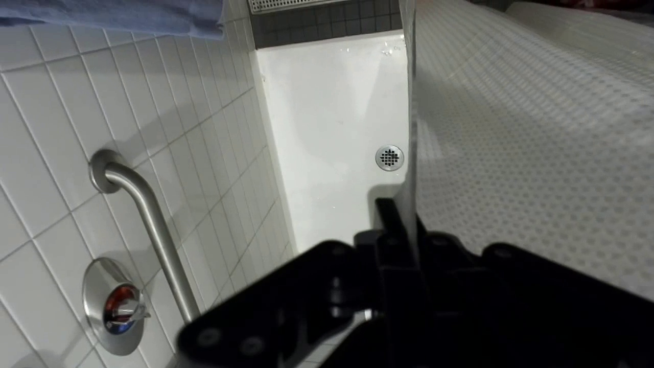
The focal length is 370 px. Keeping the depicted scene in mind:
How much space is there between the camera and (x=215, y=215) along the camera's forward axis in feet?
3.79

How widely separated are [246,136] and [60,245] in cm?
78.3

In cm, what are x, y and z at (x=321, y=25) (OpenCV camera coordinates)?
(-2.2, -58.0, 137.3)

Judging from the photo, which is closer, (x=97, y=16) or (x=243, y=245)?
(x=97, y=16)

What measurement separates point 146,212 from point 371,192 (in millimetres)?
1075

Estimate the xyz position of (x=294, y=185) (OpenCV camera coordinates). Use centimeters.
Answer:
(-15.5, 0.5, 173.2)

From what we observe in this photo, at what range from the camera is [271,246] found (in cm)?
162.2

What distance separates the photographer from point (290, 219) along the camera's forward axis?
71.98 inches

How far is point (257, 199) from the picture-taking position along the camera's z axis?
1.48 m

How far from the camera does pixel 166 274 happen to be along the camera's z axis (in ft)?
2.83

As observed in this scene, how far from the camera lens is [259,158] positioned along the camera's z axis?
1493 mm

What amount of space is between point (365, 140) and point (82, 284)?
1127 millimetres

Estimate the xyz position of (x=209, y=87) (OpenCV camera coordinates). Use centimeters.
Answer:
(-34.8, -28.5, 110.5)

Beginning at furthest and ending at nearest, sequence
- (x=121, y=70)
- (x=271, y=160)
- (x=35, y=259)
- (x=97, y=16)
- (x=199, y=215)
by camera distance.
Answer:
(x=271, y=160) > (x=199, y=215) > (x=121, y=70) > (x=35, y=259) > (x=97, y=16)

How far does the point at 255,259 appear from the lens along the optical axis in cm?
146.8

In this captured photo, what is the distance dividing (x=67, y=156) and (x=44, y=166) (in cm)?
4.4

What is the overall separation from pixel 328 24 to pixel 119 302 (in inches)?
43.70

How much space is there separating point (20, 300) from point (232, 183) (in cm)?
71.0

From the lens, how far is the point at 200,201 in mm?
1047

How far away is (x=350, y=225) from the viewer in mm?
1773

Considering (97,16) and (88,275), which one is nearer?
(97,16)

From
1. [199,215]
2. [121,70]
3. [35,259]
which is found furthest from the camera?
[199,215]
